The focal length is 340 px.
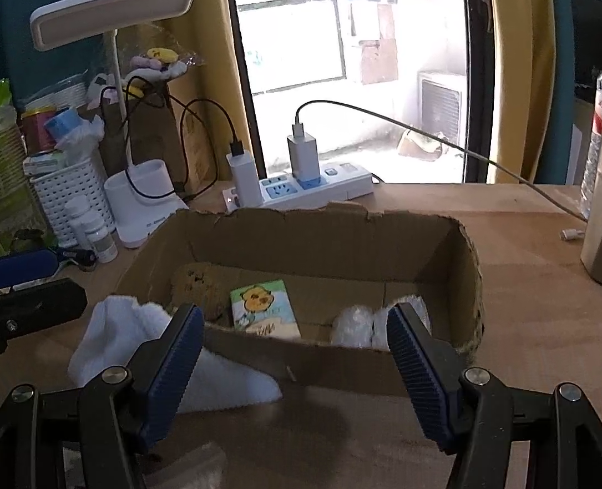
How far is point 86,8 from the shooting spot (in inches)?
7.33

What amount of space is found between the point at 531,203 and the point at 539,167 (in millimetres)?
667

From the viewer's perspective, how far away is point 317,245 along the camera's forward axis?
297 millimetres

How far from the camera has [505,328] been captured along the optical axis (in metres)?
0.23

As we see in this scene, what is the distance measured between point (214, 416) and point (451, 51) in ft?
5.64

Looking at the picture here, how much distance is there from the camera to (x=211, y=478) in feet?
0.58

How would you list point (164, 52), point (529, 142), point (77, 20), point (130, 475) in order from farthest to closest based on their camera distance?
1. point (529, 142)
2. point (164, 52)
3. point (77, 20)
4. point (130, 475)

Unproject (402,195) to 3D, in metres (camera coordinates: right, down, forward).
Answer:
(0.131, -0.061, 0.424)

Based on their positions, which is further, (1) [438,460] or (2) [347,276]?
(2) [347,276]

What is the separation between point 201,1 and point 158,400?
0.56 meters

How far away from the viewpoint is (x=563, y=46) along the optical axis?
0.62 m

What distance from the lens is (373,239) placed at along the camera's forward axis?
279 millimetres

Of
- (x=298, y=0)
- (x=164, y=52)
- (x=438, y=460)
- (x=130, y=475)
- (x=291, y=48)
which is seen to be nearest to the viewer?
(x=130, y=475)

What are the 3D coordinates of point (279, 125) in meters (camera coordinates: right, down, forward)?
(-0.131, -0.720, 1.992)

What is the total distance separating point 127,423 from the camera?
0.211 ft

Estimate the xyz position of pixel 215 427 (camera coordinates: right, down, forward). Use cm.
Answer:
(-5.8, 12.8, 20.8)

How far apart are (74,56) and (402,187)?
631 mm

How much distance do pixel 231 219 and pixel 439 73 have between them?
1.60 m

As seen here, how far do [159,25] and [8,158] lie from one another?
0.33 meters

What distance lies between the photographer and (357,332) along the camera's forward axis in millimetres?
219

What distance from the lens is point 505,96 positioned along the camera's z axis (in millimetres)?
716

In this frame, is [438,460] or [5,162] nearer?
[438,460]

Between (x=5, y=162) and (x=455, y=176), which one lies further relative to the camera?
(x=455, y=176)
